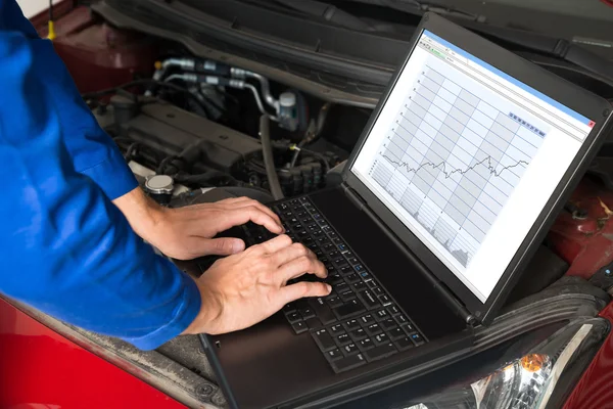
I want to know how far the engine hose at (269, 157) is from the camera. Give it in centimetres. Approx. 135.6 centimetres.
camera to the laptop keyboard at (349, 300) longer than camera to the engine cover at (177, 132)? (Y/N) N.
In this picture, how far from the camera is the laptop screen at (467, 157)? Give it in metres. Approx. 1.024 metres.
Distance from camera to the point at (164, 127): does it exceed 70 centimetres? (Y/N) Y.
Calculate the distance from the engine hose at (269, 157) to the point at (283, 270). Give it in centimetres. Approx. 37.4 centimetres.
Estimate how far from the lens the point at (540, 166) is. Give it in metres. Approx. 0.942 metres.
